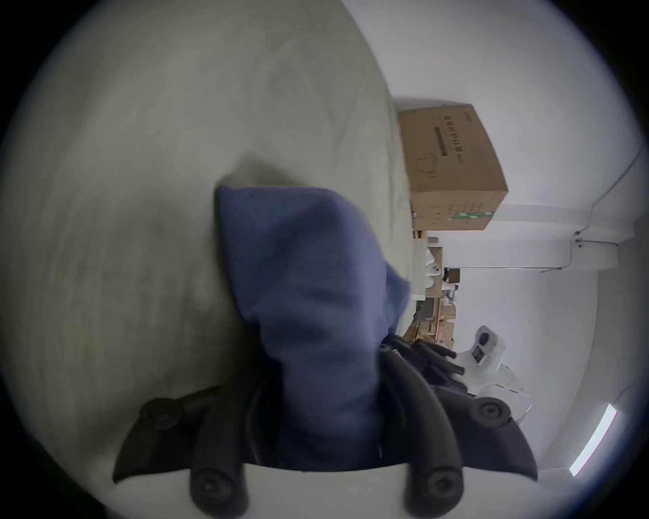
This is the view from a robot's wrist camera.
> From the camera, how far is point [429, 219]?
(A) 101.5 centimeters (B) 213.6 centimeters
(A)
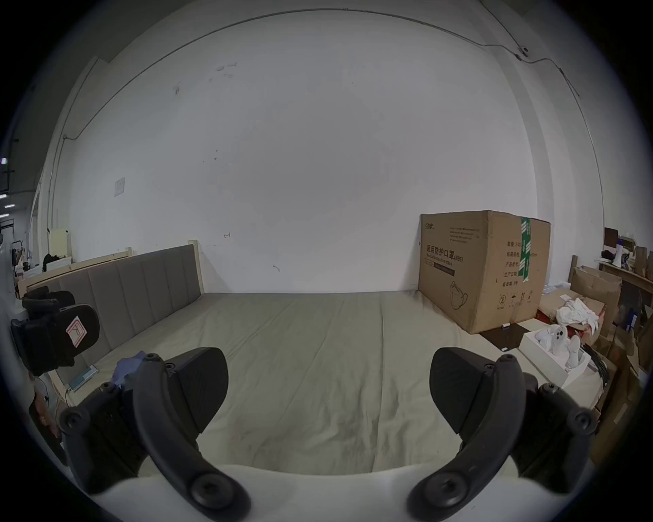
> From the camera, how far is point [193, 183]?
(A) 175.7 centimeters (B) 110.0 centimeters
(B)
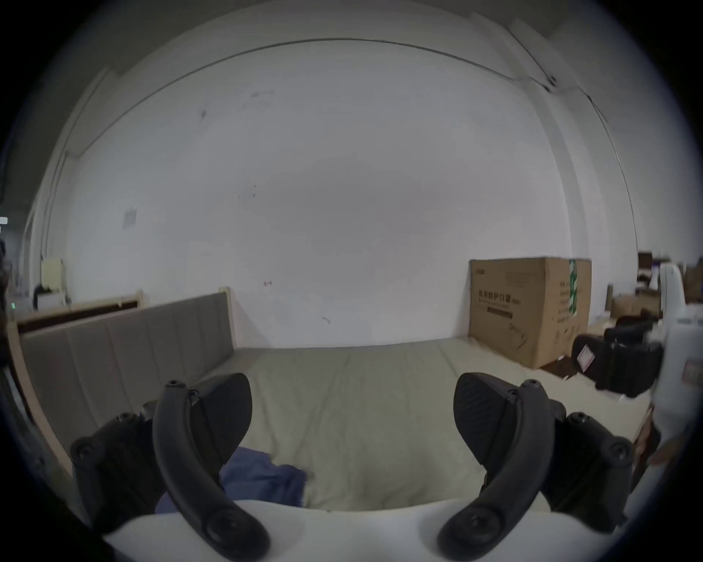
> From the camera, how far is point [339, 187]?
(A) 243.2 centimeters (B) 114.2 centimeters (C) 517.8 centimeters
(B)
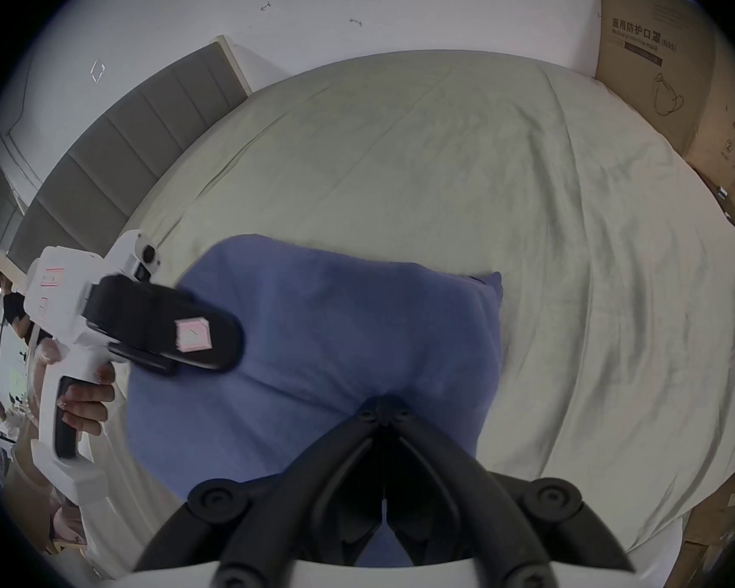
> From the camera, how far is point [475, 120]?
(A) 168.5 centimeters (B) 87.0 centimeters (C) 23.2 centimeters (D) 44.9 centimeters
(C)
